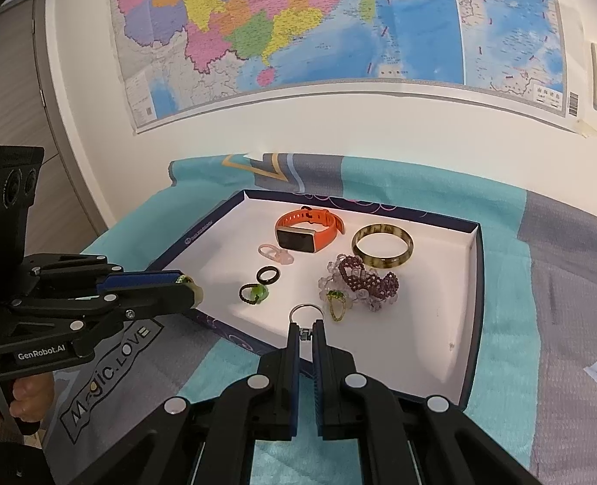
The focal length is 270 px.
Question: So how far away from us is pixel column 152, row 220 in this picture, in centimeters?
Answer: 42.4 centimeters

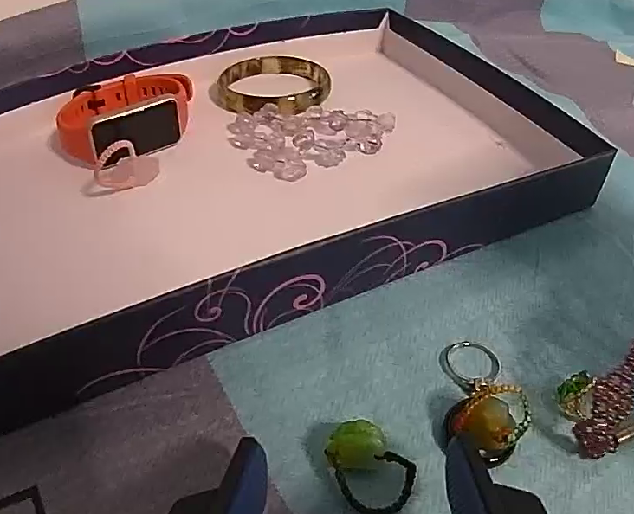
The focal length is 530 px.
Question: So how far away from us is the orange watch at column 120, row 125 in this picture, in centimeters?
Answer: 21.7 centimeters

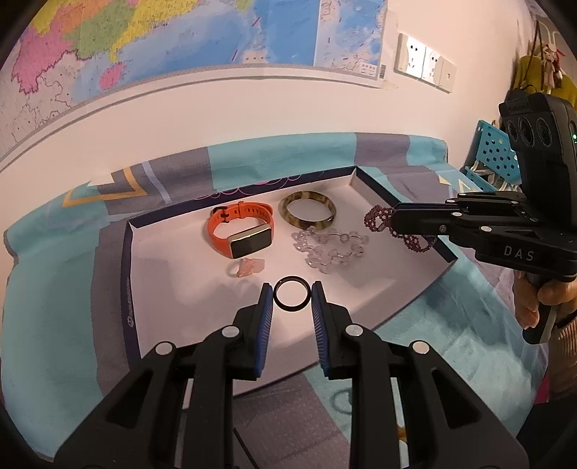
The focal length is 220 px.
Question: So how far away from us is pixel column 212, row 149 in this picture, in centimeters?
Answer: 27.4 centimeters

